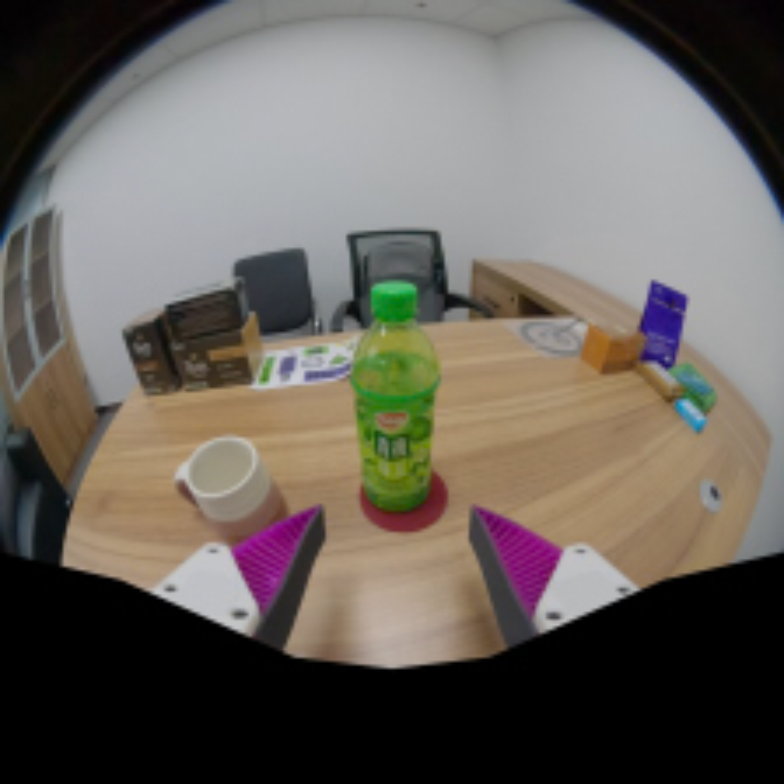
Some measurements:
Prompt: Identify the green plastic bottle and give its position relative to the camera as x, y, z in centimeters, using the axes x right, y down, z forward.
Response: 0.2, -1.2, 20.5

Prompt: Assuming the axes x right, y down, z forward, what is the location of the cream mug in centimeters relative to the camera?
Response: -17.0, 8.9, 26.7

